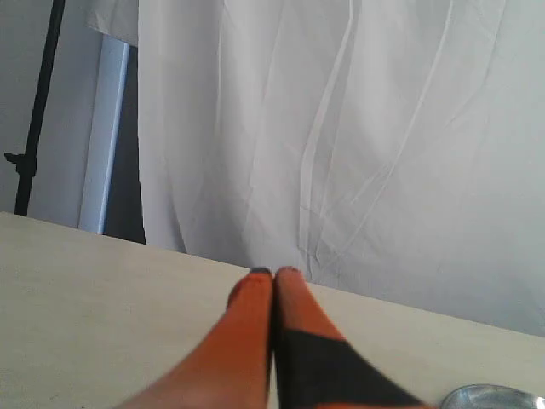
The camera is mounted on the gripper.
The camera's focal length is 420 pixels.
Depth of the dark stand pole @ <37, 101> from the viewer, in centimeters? 78 centimeters
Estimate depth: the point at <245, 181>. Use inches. 29 inches
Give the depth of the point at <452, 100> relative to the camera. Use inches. 29 inches
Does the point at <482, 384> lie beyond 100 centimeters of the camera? no
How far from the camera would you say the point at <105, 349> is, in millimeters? 432 millimeters
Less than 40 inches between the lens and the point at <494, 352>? yes
